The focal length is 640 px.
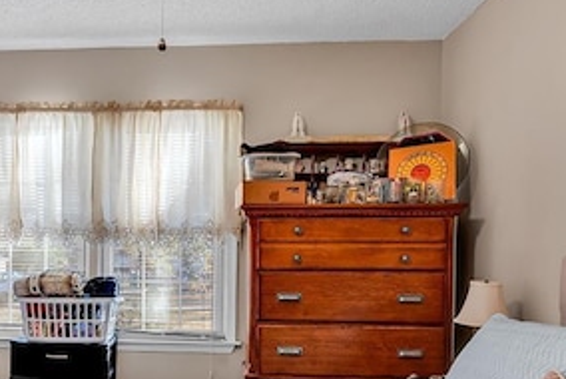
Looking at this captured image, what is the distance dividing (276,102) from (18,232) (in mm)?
1794

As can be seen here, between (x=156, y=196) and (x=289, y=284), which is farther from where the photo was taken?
(x=156, y=196)

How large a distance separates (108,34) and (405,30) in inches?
68.3

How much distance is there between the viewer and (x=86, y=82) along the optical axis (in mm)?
4010

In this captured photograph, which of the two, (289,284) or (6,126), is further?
(6,126)

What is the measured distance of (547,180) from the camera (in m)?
3.06

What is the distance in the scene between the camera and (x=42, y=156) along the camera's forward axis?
3893mm

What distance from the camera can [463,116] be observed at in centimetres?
398

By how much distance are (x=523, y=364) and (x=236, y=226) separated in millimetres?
2274

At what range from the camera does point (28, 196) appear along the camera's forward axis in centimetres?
385

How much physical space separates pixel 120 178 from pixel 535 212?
2.24m

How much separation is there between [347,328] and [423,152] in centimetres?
110

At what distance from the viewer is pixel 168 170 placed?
13.0 feet

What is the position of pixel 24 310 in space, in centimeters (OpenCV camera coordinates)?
(-141, 66, 328)

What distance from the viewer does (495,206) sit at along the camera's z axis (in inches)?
140

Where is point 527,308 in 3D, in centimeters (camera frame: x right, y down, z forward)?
(109, 56, 321)

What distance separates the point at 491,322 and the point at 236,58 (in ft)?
7.86

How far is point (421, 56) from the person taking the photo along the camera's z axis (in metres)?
4.26

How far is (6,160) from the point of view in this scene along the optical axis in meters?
3.86

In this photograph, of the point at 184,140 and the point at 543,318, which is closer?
the point at 543,318

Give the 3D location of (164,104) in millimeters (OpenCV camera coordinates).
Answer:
(-746, -522, 3995)
